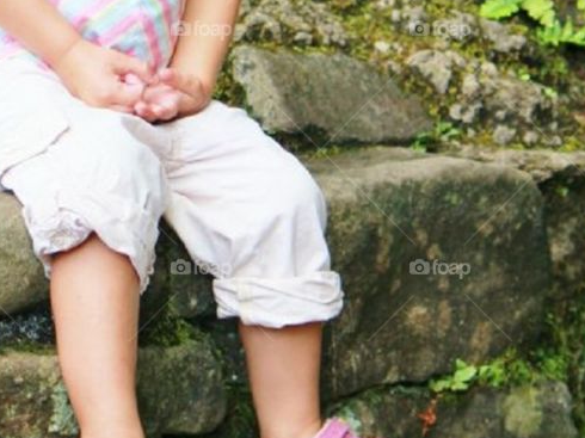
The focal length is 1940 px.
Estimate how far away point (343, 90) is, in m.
3.035
